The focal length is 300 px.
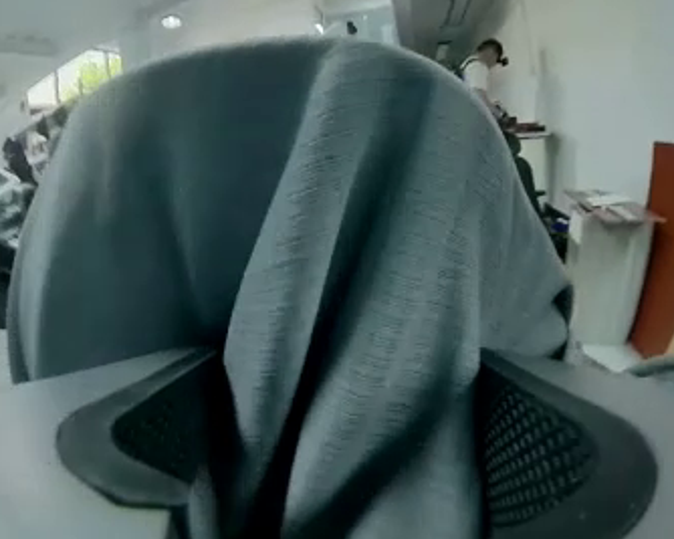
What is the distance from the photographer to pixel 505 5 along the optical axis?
234.4cm

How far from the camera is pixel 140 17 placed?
6.542ft

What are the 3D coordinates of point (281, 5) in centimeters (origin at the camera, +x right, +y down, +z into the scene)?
(-126.0, -573.5, 505.6)

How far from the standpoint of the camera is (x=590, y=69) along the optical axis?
1.323m

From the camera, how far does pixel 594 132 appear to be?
148.3cm

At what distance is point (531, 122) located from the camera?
2474 mm

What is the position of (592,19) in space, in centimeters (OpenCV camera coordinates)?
(158.8, -141.8, 111.4)

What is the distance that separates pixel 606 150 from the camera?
139.9cm

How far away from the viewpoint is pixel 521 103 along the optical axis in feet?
8.640

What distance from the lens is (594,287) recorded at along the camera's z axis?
125.9 centimetres

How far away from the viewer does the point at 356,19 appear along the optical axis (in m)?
5.846

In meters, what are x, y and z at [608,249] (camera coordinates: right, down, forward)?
(1.237, -0.033, 1.132)
